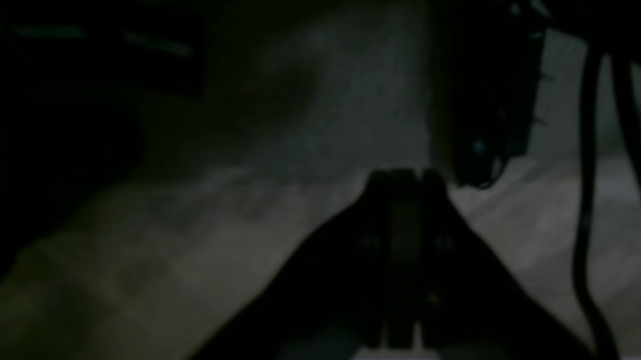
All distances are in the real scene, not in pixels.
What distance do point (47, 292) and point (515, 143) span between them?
3.401ft

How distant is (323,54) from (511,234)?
0.496m

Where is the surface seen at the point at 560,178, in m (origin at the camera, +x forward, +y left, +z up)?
(0.727, -0.442, 0.007)

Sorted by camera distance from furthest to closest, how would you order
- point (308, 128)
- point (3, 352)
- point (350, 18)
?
point (3, 352) → point (308, 128) → point (350, 18)

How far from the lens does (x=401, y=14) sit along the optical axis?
2.042 feet

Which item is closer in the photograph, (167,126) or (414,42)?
(414,42)

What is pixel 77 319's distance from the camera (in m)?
1.082

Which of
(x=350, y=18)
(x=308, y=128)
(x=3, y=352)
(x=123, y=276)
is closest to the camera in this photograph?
(x=350, y=18)

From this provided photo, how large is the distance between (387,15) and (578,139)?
39.1 centimetres

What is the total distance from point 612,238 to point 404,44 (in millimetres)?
590

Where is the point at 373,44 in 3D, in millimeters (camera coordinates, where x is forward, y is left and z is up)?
(651, -81, 201)

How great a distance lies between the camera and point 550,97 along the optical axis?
658 mm

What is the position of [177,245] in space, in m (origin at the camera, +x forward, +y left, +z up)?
(0.916, 0.285, -0.137)

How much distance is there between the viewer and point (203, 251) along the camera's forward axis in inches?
36.07

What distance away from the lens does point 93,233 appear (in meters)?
0.922

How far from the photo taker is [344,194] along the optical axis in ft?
2.620

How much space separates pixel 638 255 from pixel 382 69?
68.0cm

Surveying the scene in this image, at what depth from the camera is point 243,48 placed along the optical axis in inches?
26.94

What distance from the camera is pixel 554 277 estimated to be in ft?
2.732

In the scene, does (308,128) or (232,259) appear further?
(232,259)

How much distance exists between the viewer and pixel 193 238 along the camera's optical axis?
2.954 feet

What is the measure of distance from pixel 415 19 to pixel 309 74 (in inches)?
7.06

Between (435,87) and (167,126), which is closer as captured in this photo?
(435,87)
